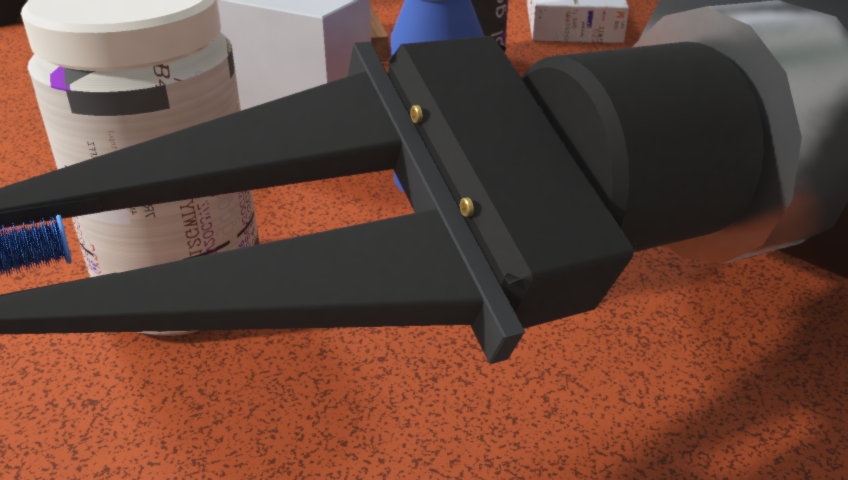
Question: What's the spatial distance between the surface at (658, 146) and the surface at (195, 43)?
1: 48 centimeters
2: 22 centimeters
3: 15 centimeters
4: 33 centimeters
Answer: 3

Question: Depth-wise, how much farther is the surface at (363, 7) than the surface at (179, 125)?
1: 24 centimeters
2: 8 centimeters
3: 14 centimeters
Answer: 3

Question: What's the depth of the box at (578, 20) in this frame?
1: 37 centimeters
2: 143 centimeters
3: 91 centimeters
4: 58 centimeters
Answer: 4

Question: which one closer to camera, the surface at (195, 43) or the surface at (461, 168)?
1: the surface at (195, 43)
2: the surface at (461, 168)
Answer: 2

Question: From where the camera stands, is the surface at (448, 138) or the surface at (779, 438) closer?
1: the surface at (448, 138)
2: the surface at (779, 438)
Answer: 1

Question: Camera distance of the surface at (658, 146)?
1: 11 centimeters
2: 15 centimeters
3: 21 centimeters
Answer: 3

